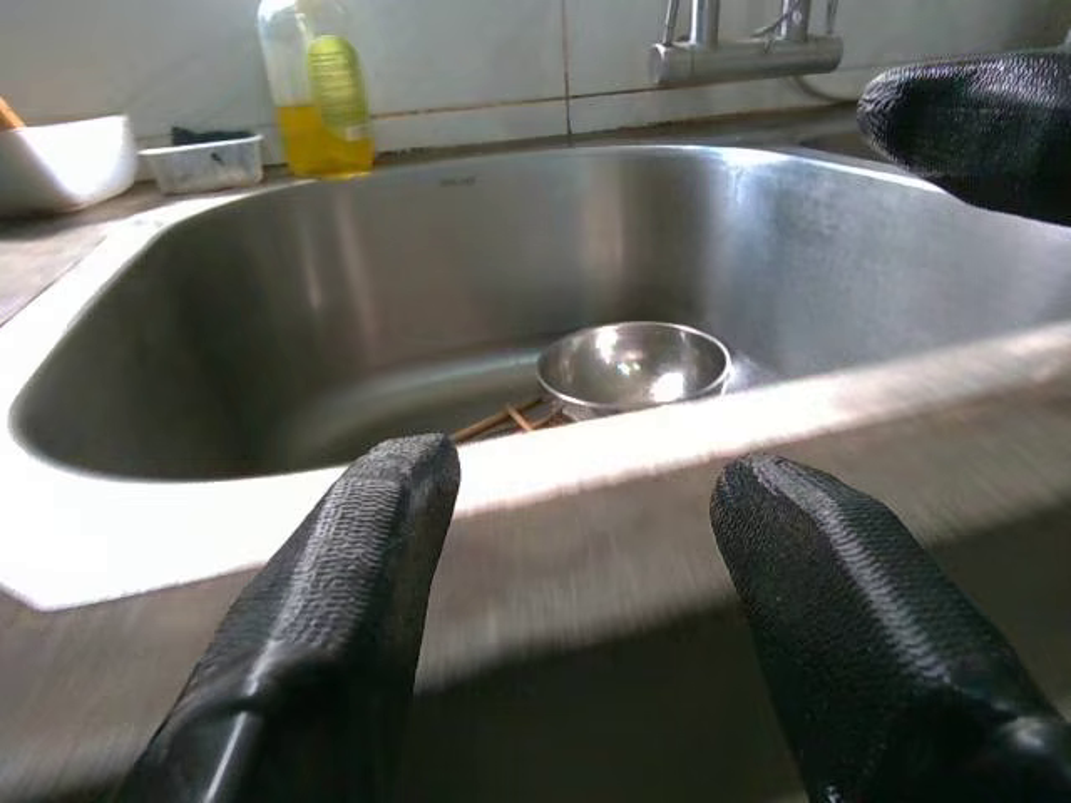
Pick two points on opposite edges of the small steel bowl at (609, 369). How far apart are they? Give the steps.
Physical size ≈ 14.5 cm
Endpoints: (541, 381), (726, 349)
Size in pixels = √((726 − 541)² + (381 − 349)²) = 188 px
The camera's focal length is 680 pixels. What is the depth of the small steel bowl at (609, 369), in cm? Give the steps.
Distance = focal length × physical size / size in pixels = 680 × 14.5 / 188 = 52.4 cm
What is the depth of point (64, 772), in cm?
9.5
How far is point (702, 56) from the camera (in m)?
0.529
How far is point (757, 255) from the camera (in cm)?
53.4
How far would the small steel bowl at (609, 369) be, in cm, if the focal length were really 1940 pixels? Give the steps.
Distance = focal length × physical size / size in pixels = 1940 × 14.5 / 188 = 149.6 cm
